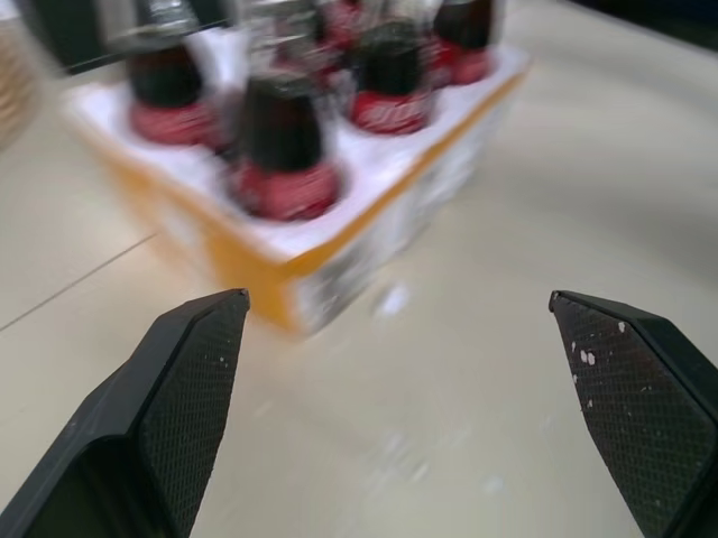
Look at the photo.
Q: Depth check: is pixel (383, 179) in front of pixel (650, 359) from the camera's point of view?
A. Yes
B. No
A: B
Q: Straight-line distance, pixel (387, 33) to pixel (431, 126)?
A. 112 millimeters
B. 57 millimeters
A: B
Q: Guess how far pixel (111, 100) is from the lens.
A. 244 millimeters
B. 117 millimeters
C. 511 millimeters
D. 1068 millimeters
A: A
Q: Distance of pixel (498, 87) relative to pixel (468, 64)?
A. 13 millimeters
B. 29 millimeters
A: B
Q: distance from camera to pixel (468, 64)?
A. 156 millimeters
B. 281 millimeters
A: B
